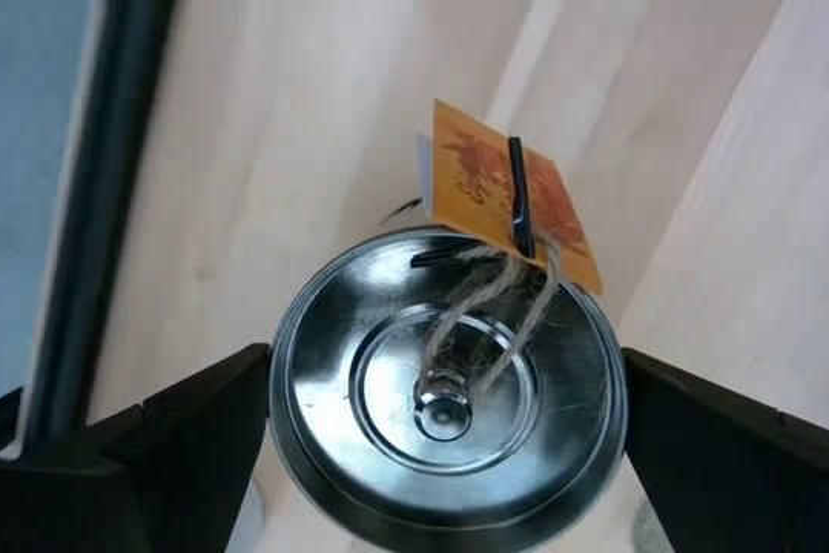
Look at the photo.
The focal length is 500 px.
### Quick check: fingertips to the orange tag seen at 472,166, along the approach axis, how far?
0.3 inches

### Tell me how to nudge the arm so it's aiming right at the orange tag seen at 472,166.
right 0.2 inches / up 1.7 inches

